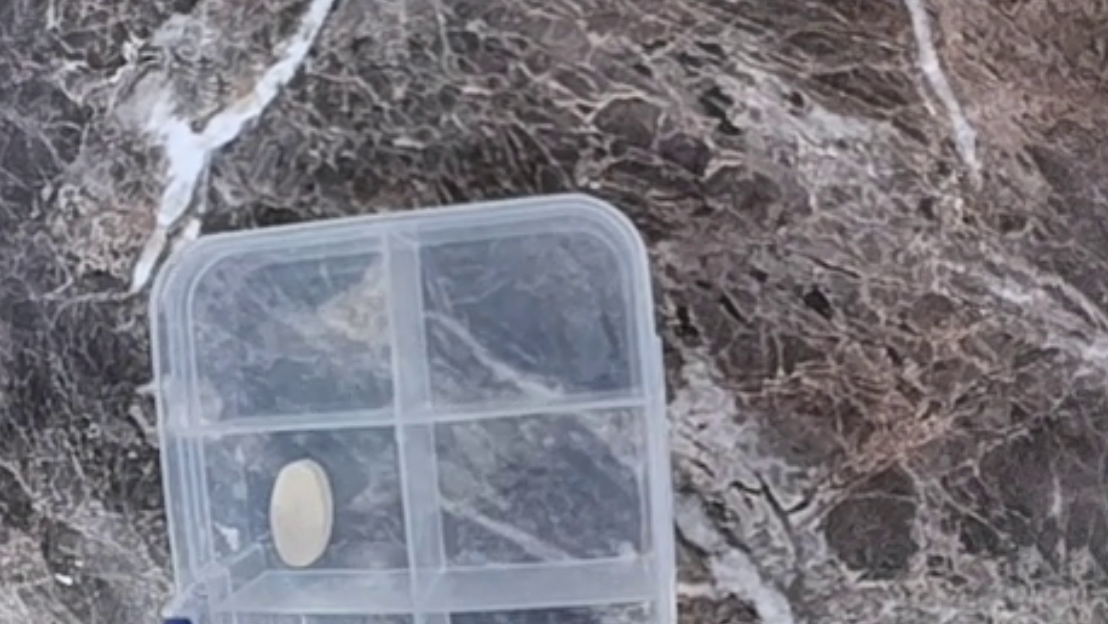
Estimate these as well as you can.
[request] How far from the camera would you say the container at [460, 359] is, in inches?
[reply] 5 inches
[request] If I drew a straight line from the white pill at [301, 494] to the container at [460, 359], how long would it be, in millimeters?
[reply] 31 millimeters
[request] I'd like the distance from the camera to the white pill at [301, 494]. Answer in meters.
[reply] 0.12 meters
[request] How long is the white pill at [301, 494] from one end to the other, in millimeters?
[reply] 16 millimeters
